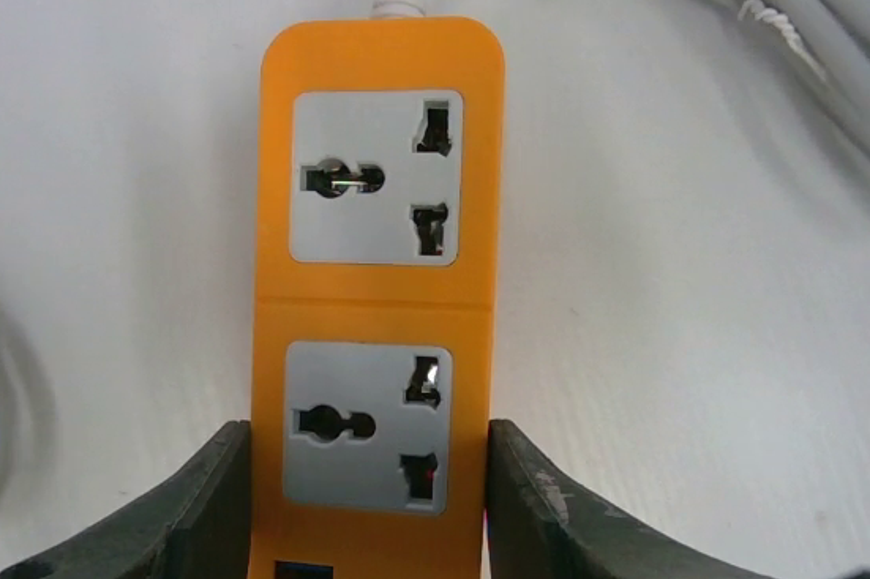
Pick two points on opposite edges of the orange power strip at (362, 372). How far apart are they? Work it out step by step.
True size ≈ 4.6 cm
Endpoints: (254, 369), (489, 376)
Size in the image = √((489 − 254)² + (376 − 369)²) = 235 px
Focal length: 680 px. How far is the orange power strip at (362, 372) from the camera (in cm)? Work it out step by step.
Distance from the camera = focal length × true size ÷ size in the image = 680 × 4.6 ÷ 235 = 13.3 cm
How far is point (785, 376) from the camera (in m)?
0.192
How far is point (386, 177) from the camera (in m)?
0.130
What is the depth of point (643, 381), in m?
0.190
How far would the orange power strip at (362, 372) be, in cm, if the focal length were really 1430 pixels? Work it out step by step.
Distance from the camera = focal length × true size ÷ size in the image = 1430 × 4.6 ÷ 235 = 28.0 cm
